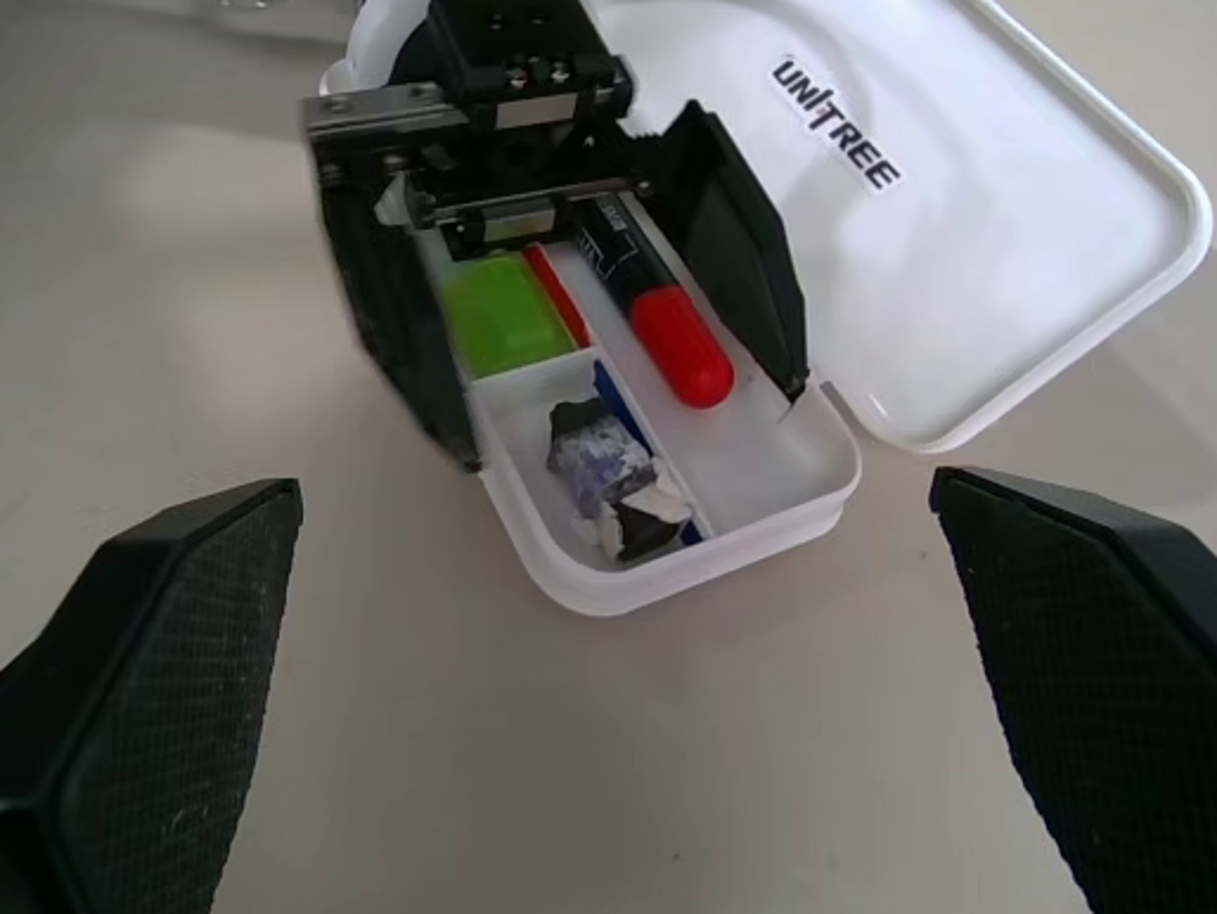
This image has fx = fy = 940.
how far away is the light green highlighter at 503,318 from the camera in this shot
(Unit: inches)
9.5 inches

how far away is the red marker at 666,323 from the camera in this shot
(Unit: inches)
9.6 inches

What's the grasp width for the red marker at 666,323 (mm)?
16 millimeters

